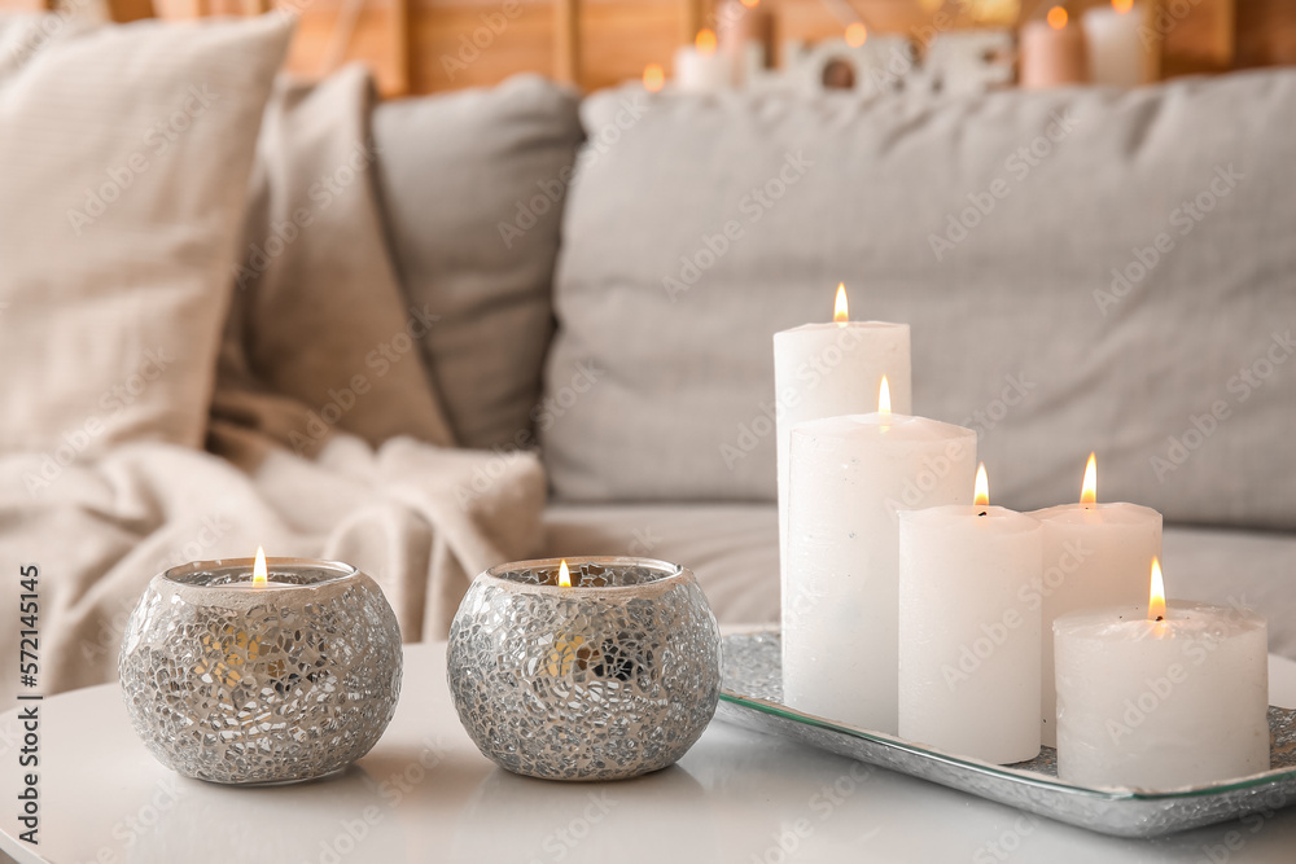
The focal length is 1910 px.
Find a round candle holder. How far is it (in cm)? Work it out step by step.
Pixel: (262, 670)
Edge pixels: (122, 678), (399, 662)
Size in the image = sqrt((399 - 122)^2 + (678 - 662)^2) = 277 px
Physical size ≈ 10.8 cm
Distance from the camera = focal length * physical size / size in the image = 1910 * 10.8 / 277 = 74.5 cm
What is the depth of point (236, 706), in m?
0.732
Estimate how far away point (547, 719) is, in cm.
73.8
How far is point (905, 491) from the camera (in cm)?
77.8
